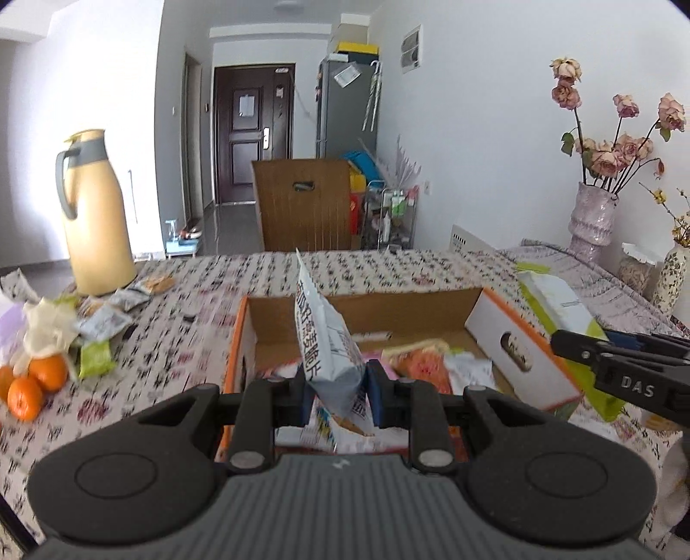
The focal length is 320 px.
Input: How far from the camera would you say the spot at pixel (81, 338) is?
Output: 32.9cm
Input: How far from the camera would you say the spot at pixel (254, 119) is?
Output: 406.5cm
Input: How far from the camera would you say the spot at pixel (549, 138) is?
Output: 89.8cm
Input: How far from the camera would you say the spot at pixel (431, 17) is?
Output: 149.2cm
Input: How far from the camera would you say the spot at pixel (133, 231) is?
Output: 235.8cm
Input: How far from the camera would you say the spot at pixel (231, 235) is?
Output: 313.8cm
